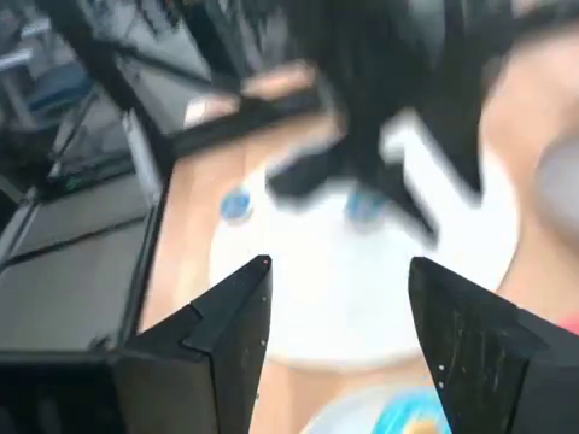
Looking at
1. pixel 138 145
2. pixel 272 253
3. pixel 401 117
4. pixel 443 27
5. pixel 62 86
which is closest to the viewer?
pixel 443 27

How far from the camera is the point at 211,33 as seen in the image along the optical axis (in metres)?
1.98

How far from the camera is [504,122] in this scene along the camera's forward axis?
1.616ft

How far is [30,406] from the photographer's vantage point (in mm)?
36

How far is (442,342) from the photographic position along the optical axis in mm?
85

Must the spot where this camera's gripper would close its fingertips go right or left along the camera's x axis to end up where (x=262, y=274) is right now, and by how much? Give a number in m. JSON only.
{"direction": "left", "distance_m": 0.022}

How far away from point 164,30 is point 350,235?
189.1 centimetres

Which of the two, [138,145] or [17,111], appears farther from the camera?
[17,111]

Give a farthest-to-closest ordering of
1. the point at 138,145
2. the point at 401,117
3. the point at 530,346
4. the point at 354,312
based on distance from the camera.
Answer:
the point at 138,145
the point at 354,312
the point at 401,117
the point at 530,346

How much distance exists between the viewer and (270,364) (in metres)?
0.39

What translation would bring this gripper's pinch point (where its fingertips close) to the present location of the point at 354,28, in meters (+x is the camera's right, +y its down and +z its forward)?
(0.018, -0.118, 0.094)

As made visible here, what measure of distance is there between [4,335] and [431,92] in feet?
7.50

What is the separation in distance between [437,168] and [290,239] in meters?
0.20

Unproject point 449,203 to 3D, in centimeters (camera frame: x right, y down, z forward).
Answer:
(18.4, -1.6, 44.0)

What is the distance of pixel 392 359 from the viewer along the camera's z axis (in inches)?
13.78

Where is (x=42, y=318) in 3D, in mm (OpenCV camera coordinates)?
(-1158, 480, 1876)

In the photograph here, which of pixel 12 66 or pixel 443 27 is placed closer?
pixel 443 27

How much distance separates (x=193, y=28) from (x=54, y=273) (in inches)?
57.20

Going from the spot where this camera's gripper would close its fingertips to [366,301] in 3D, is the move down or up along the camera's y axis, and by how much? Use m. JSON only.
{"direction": "down", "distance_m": 0.069}

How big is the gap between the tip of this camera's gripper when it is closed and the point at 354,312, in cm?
30.1

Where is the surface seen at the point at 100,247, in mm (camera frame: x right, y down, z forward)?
(-984, 161, 2078)

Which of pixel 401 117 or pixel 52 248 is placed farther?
pixel 52 248

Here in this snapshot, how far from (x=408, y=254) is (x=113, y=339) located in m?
0.36

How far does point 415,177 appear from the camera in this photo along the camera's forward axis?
48.4 cm

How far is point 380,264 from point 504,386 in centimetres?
36.3

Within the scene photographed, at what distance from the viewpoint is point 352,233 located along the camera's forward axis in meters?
0.46

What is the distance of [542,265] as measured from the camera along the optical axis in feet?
1.17
